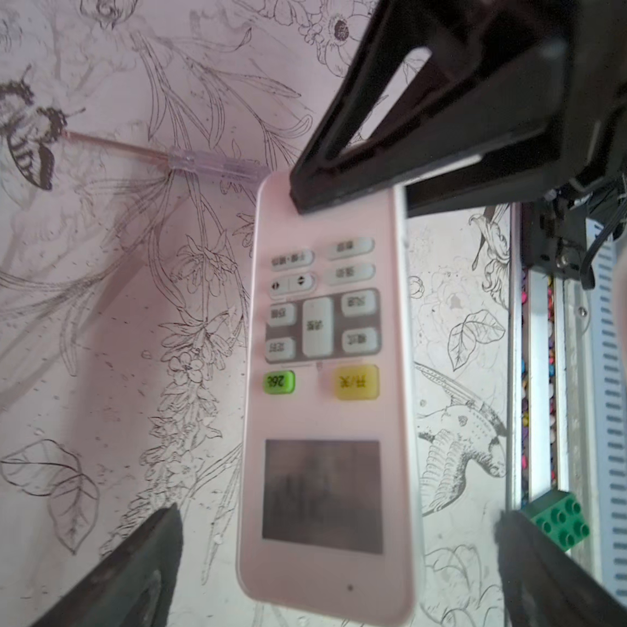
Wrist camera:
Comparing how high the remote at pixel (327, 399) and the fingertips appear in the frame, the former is higher.
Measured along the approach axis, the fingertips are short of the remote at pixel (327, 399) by 0.03 m.
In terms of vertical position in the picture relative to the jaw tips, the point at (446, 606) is further down.
